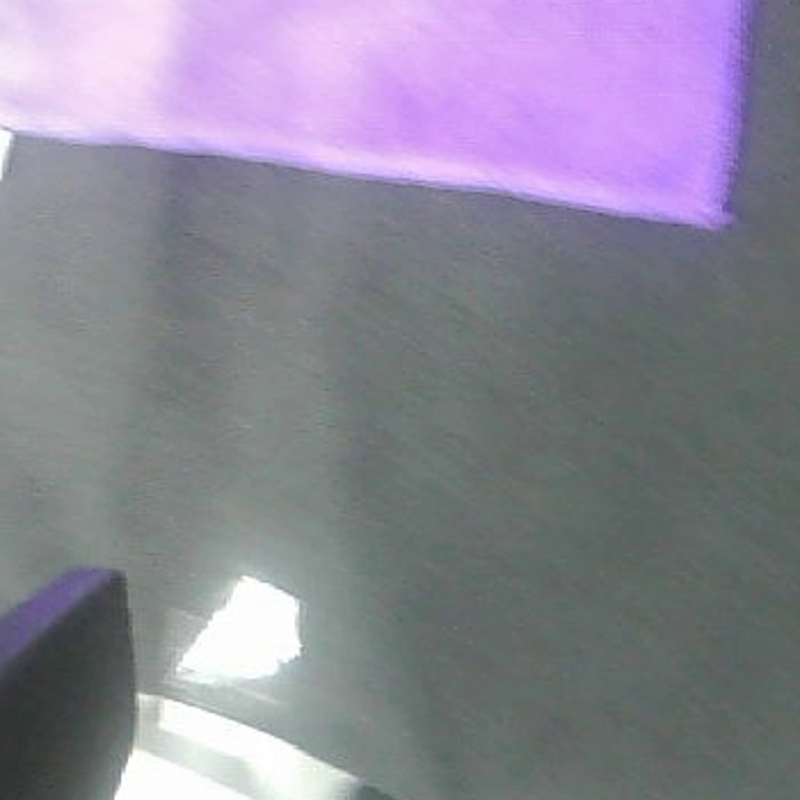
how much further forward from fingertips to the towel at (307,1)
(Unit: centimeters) 26.2 cm.
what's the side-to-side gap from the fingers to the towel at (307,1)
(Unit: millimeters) Left: 57 mm.
